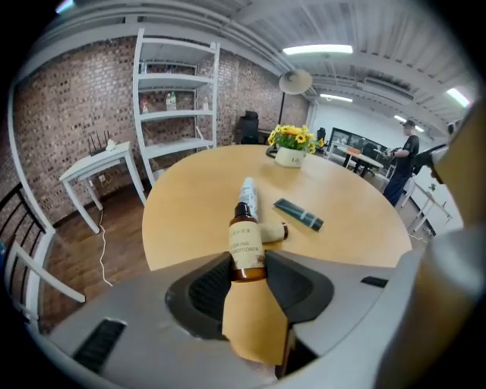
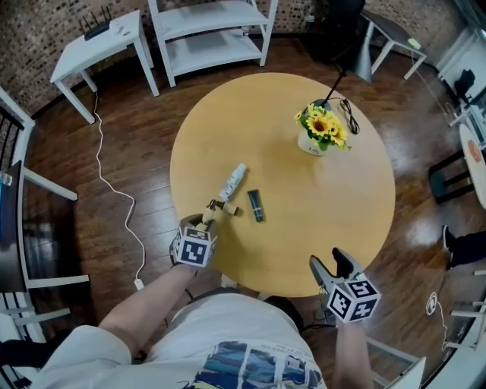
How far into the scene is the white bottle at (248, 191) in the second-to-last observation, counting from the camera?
The depth of the white bottle at (248, 191) in the second-to-last observation is 0.242 meters.

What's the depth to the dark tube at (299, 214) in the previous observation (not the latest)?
The scene depth at the dark tube at (299, 214) in the previous observation (not the latest) is 0.221 meters.

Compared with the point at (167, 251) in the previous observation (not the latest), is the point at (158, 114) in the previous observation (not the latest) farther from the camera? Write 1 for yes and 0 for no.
1

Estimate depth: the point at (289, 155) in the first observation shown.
From where the picture was taken, the point at (289, 155) in the first observation shown is about 0.457 meters away.

